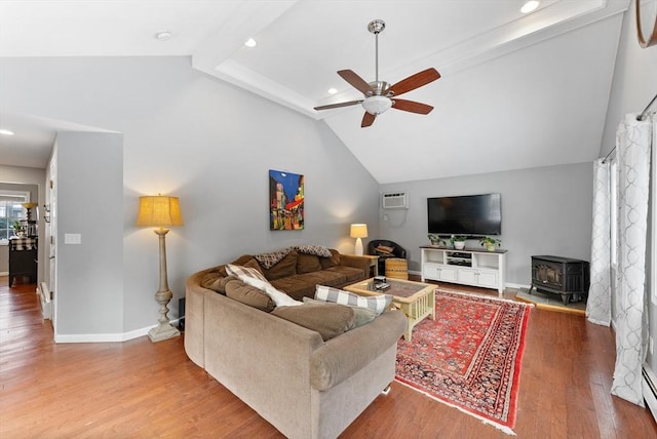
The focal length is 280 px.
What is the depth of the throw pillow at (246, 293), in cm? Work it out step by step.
Endpoints: (225, 285), (275, 306)
Actual span ≈ 39.7 cm
Span in the image = √((275 - 225)² + (306 - 285)²) = 54 px
Depth = focal length × actual span / span in the image = 280 × 39.7 / 54 = 205.9 cm
